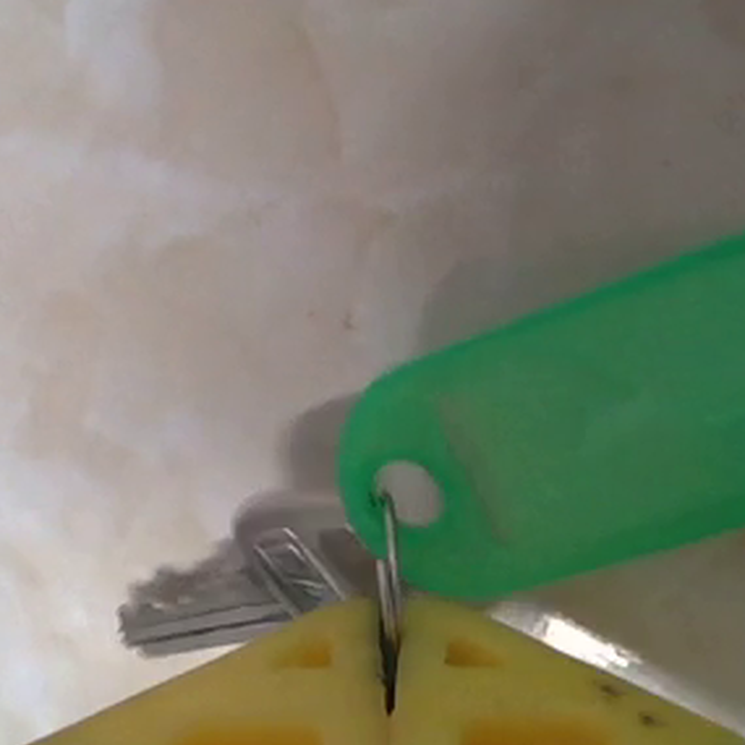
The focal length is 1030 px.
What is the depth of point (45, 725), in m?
0.14
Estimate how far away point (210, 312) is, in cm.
10.9
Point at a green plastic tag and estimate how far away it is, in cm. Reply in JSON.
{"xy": [738, 385], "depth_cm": 8.0}
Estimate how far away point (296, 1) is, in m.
0.09
